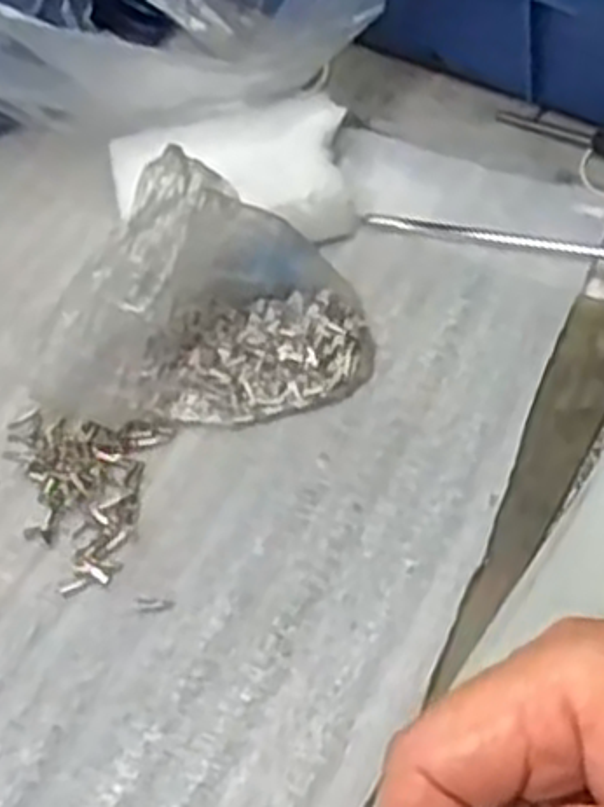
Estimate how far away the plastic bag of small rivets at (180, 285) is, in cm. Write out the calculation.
Endpoints: (37, 350), (373, 350)
Physical span: about 10.6 cm
Span in pixels = 373 - 37 = 336 px
Focal length: about 1220 px
Distance = focal length * physical span / span in pixels = 1220 * 10.6 / 336 = 38.5 cm
